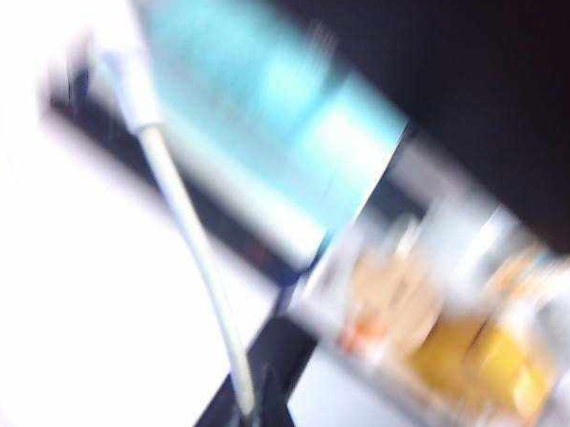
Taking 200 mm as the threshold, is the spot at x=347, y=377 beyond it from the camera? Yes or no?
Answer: Yes.
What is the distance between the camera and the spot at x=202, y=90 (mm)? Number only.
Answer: 343
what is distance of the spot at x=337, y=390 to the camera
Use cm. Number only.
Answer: 41.8
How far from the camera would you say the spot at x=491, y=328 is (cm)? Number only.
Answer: 39.0
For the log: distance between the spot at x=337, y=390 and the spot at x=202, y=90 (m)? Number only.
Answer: 0.303
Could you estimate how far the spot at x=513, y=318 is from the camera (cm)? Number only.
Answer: 39.8
